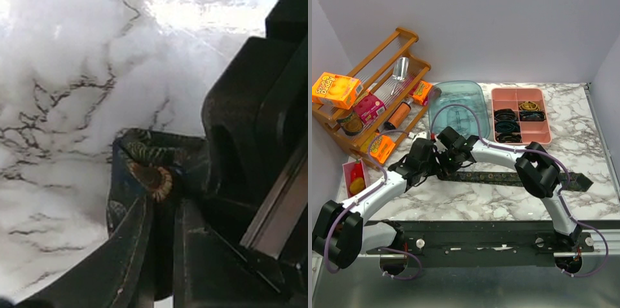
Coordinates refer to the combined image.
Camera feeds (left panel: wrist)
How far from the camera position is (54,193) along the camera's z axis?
0.662 feet

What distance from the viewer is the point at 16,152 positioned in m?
0.194

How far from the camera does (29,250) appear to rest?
203mm

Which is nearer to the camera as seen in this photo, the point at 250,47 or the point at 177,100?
the point at 250,47

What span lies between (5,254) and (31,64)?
7.4 cm

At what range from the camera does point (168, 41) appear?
20.3 centimetres

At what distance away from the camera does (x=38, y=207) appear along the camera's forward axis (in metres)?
0.201

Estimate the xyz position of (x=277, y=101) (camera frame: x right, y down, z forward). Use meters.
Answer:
(0.021, -0.009, 0.084)

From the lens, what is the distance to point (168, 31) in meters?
0.202

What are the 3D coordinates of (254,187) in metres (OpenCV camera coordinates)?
(0.020, 0.006, 0.098)

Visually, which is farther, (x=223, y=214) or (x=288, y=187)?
(x=223, y=214)

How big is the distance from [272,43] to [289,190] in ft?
0.101

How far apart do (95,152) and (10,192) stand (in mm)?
35

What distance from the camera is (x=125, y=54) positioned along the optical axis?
0.199 m

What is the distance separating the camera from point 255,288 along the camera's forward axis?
0.268 feet

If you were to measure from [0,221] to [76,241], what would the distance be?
31 millimetres

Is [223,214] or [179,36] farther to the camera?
[179,36]
